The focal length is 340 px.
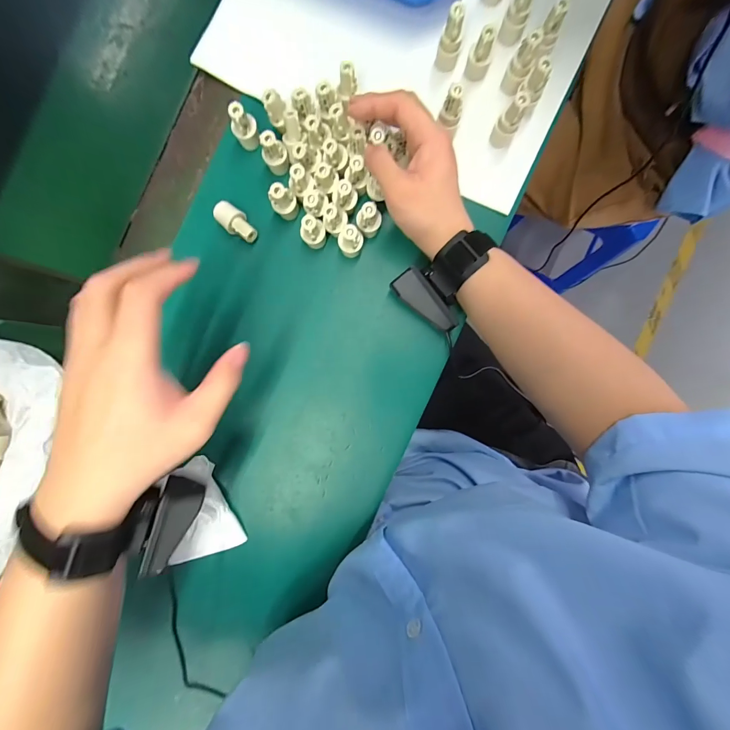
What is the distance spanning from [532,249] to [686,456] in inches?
37.80

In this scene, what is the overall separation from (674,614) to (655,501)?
0.091 m

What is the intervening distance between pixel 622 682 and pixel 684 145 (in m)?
0.632

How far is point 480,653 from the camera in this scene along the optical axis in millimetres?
170

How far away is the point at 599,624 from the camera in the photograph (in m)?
0.157

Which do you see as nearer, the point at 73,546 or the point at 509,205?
the point at 73,546

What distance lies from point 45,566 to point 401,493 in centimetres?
28.4

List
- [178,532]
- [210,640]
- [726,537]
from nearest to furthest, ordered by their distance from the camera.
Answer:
[726,537] → [178,532] → [210,640]

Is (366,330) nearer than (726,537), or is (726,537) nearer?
(726,537)

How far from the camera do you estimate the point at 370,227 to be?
329 millimetres

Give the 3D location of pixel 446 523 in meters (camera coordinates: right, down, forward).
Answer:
(0.059, 0.115, 0.248)

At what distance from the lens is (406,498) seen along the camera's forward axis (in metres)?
0.363

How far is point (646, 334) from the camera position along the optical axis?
3.461 feet

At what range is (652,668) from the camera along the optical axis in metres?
0.138

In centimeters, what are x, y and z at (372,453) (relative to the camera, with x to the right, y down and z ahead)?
(0.7, 9.1, 35.0)

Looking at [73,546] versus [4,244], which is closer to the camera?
[73,546]

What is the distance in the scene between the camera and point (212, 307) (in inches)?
13.88

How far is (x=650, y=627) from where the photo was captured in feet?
0.476

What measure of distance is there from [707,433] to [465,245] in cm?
21.0

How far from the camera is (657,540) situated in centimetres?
20.1

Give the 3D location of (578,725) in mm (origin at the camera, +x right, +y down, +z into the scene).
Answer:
(81, 137, 130)

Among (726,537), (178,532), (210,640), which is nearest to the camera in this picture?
(726,537)

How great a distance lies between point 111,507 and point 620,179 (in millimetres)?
710
